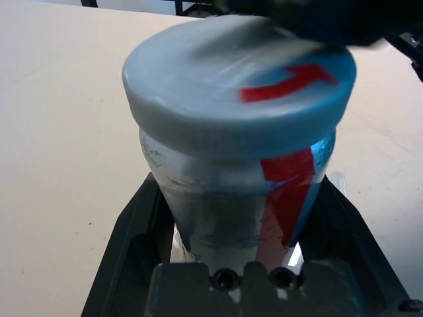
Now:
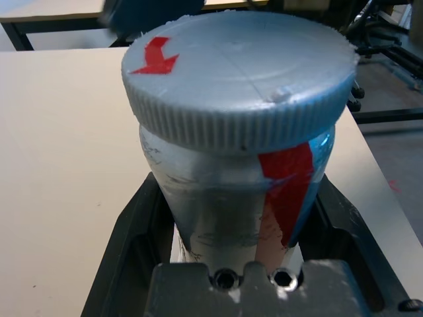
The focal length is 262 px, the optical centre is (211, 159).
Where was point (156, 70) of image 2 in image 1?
moved
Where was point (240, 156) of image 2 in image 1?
on the gripper
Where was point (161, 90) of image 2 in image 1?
moved
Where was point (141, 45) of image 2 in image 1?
moved
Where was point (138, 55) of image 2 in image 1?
moved
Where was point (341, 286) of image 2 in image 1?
on the gripper
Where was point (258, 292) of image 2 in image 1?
on the gripper
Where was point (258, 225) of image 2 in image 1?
on the gripper
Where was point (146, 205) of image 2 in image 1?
on the gripper
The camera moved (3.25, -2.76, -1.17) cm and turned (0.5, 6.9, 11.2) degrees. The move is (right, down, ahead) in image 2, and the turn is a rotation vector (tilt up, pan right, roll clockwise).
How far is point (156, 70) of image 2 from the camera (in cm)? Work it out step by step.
Same point in image 1: it moved, so can't triangulate
Depth by eye: about 6.7 cm
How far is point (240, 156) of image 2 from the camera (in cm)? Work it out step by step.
Same point in image 1: it moves with the camera, so can't triangulate
Depth by eye: about 6.4 cm
